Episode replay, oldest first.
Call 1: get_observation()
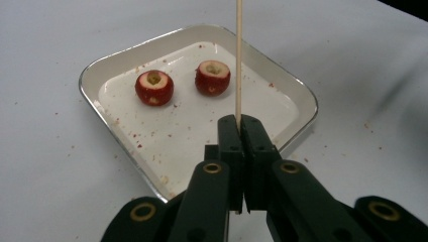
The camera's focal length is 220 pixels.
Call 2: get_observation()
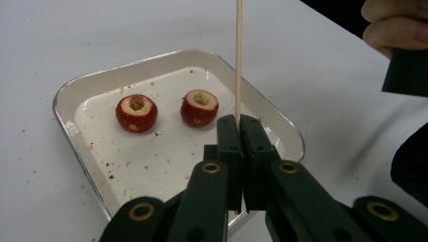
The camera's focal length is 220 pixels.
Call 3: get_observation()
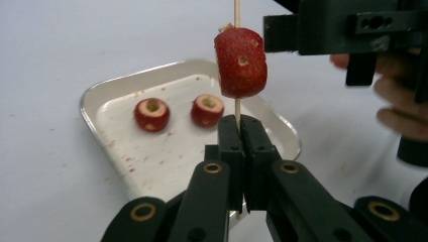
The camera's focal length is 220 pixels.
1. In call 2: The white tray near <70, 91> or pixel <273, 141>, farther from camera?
pixel <273, 141>
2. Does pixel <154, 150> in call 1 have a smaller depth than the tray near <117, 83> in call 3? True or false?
True
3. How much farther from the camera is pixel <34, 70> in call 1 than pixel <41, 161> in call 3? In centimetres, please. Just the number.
3.6
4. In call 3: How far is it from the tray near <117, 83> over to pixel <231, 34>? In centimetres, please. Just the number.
14.3
